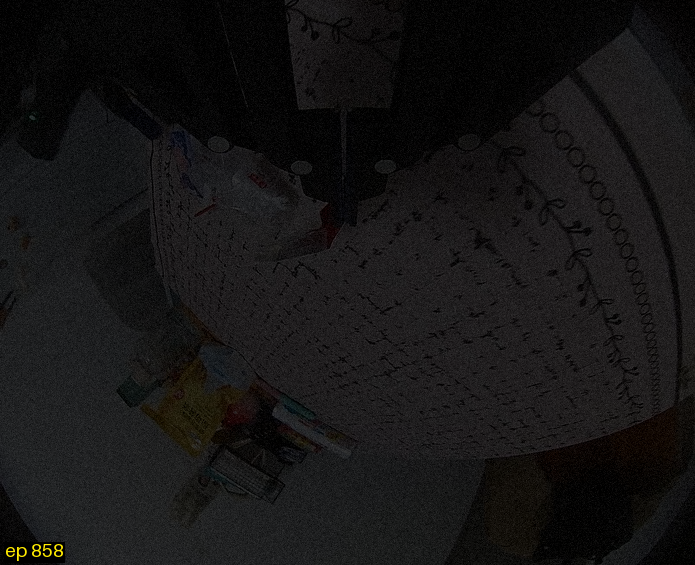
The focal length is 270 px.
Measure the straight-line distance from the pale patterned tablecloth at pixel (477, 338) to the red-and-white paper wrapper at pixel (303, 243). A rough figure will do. 0.15 m
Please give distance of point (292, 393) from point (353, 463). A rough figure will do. 0.77 m
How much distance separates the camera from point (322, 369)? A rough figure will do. 0.36 m
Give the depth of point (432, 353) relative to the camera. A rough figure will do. 0.23 m
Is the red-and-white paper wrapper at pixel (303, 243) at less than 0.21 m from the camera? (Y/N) Y
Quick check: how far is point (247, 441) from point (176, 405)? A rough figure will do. 0.27 m
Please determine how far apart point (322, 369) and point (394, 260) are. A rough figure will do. 0.23 m
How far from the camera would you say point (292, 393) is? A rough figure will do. 0.51 m
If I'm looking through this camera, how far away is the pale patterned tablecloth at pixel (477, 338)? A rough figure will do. 0.19 m
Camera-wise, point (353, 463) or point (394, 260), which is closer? Point (394, 260)
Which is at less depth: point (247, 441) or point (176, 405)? Point (176, 405)
